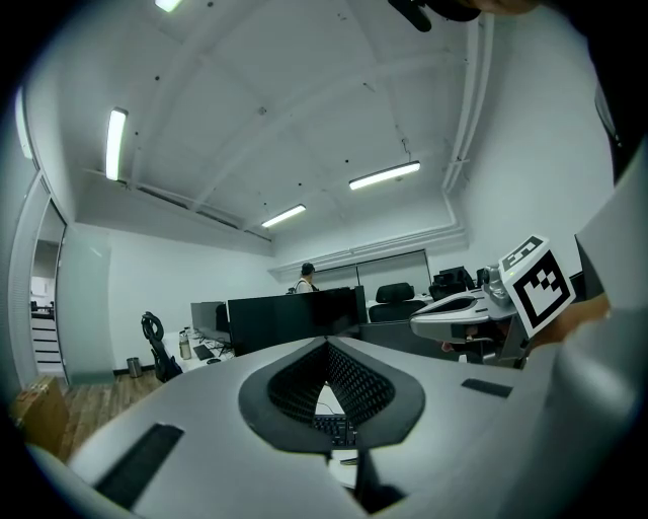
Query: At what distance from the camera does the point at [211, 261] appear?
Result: Approximately 3.0 meters.
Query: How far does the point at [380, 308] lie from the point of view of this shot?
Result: Approximately 1.3 meters.
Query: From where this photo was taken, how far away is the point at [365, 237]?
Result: Approximately 3.5 meters.
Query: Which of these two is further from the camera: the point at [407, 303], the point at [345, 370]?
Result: The point at [407, 303].
